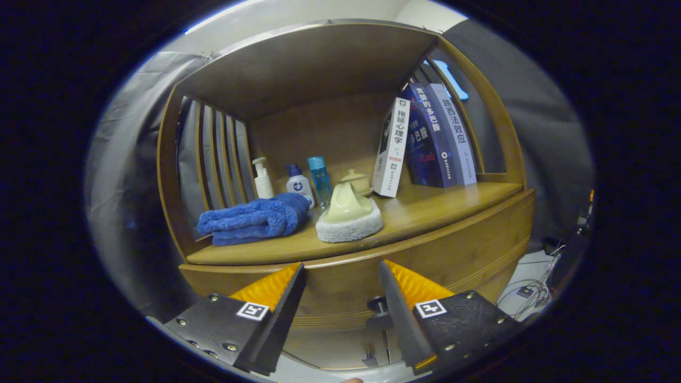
Order the countertop at [425, 205] and the slim blue bottle at [320, 180] by distance to the camera: which is closest?
Answer: The countertop
Can you estimate how far the countertop at [425, 205] is from the white pump bottle at [263, 179]? Round it.
Answer: About 0.39 m
Which is farther from the spot the photo was taken from, the folded blue towel at [255, 219] or the white pump bottle at [263, 179]?
Answer: The white pump bottle
Give the depth of the cream-handled scrubbing brush at [349, 215] relative to the camera. Round it.
Answer: About 0.16 m
the depth at the spot at pixel [472, 187]? Round it.
Answer: About 0.24 m
